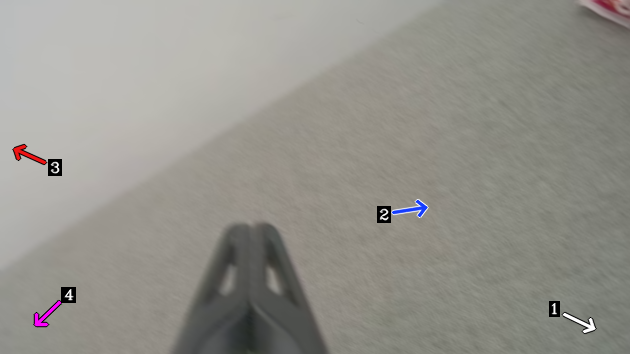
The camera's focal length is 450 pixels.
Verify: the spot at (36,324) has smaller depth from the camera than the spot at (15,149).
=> yes
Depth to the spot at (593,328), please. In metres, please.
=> 0.167m
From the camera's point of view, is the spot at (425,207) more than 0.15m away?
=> yes
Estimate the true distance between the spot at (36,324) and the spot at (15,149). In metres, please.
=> 0.365m
